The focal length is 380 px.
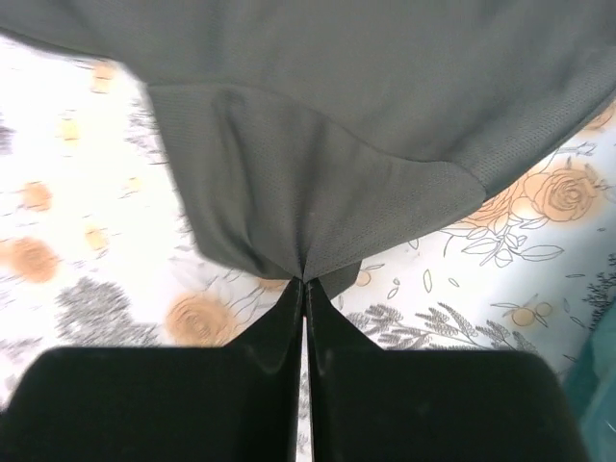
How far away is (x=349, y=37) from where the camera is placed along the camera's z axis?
0.565ft

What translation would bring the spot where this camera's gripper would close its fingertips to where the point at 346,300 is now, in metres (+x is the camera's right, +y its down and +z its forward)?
(0.022, 0.017, 0.059)

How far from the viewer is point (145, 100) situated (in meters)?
0.189

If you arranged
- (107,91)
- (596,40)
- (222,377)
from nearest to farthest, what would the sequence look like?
(222,377), (596,40), (107,91)

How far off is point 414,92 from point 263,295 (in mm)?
130

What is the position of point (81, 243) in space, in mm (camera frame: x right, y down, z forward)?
(-129, 5, 213)

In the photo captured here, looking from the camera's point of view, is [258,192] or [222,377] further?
[258,192]

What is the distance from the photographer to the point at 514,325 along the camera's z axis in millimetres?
204

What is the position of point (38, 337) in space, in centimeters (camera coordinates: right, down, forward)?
(-16.8, 6.3, 23.2)

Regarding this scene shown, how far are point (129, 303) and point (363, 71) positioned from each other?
180mm

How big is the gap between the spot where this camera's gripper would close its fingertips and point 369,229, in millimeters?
49

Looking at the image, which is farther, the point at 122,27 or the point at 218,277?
the point at 218,277

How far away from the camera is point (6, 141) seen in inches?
7.90

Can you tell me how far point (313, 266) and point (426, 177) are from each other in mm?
68

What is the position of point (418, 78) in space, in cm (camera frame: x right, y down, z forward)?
(5.1, -7.3, 17.4)

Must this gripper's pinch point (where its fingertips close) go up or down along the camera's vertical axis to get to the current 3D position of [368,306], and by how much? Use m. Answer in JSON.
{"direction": "down", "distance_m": 0.020}

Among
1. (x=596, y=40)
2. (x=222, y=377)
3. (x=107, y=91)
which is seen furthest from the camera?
(x=107, y=91)

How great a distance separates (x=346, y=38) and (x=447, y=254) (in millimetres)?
116

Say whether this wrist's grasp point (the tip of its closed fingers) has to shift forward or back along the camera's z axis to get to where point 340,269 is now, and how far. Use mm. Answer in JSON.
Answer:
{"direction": "forward", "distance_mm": 42}

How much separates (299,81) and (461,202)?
9.6cm

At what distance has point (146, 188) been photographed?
0.201 m

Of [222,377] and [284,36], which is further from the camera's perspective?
[284,36]

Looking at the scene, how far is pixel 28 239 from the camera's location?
0.705ft

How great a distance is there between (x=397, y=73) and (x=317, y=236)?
0.084m

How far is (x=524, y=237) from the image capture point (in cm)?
19.0

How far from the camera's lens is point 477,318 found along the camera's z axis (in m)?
0.204

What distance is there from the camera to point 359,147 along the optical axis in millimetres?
183
